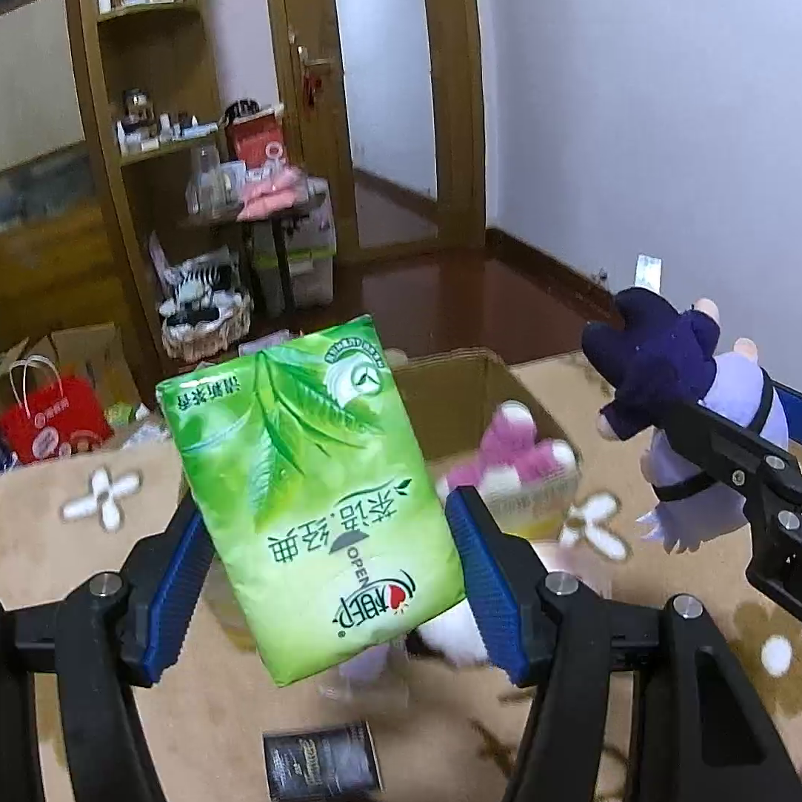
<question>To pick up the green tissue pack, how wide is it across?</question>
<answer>roughly 4.8cm</answer>
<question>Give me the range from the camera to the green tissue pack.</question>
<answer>roughly 9.0cm</answer>
